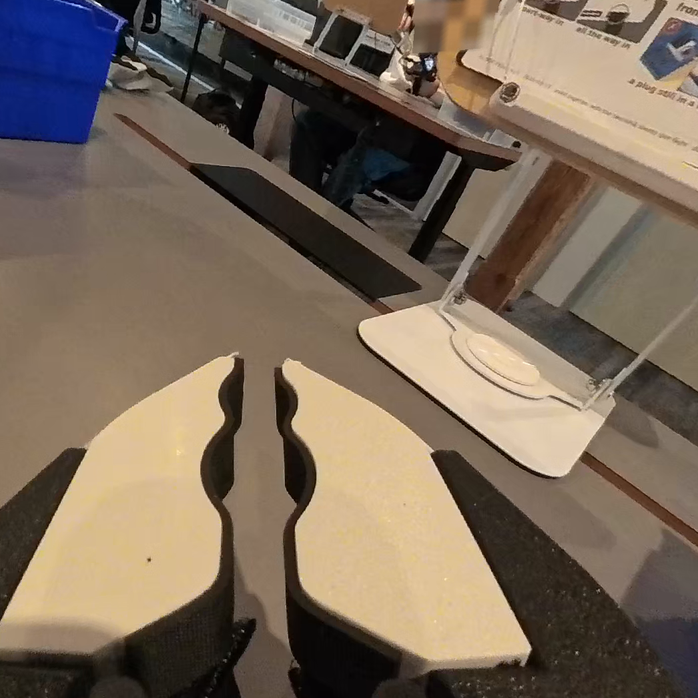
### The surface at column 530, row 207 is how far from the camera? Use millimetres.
It's about 2472 millimetres away.

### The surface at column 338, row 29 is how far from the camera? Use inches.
79.7 inches from the camera.

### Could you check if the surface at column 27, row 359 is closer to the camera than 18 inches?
Yes.

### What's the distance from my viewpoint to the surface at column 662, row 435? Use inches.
It's 19.6 inches away.

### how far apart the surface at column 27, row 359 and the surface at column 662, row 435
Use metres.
It's about 0.492 metres.

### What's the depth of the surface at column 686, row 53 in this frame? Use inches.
14.6 inches or so.

